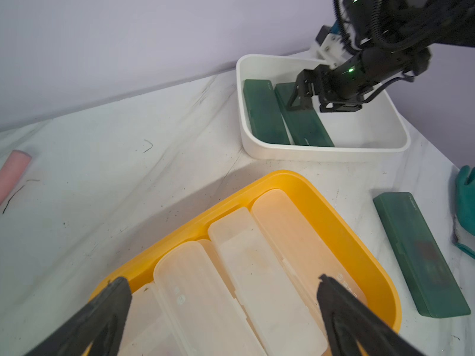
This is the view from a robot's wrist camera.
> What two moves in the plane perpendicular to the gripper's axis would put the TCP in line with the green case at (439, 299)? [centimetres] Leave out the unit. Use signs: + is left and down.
[-33.5, 22.0]
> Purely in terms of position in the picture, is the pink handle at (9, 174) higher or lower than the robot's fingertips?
higher
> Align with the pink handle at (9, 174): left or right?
left
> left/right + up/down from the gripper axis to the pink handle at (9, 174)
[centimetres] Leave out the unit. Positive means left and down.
[34.8, 5.5]
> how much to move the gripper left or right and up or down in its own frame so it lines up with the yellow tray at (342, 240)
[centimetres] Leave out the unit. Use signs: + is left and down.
[-17.7, 13.6]
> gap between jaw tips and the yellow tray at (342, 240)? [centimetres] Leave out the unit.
28.1
